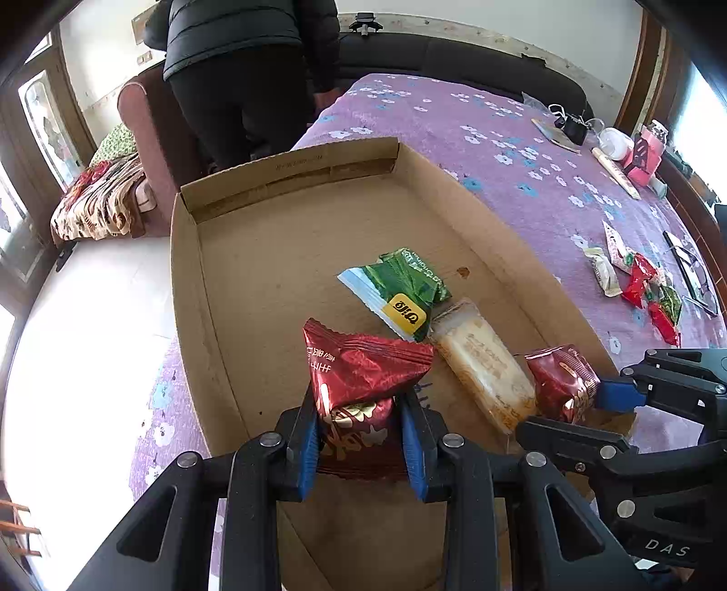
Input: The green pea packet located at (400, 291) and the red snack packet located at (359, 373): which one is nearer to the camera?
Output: red snack packet
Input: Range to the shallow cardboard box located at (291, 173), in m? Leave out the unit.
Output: 0.208
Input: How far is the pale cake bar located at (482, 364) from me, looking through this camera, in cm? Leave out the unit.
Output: 13.8
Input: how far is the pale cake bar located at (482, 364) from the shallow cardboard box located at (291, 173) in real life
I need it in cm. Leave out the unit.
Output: 20.2
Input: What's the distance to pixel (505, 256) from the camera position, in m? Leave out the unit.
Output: 0.180
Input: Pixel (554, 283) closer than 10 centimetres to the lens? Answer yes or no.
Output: No
